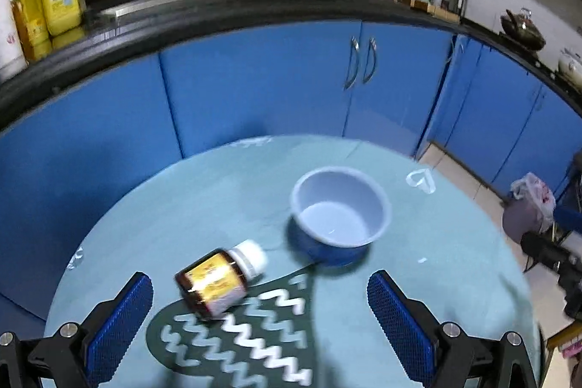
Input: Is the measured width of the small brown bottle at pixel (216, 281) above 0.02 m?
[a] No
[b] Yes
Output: b
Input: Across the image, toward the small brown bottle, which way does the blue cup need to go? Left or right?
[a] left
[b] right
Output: a
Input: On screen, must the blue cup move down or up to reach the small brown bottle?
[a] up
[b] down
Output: b
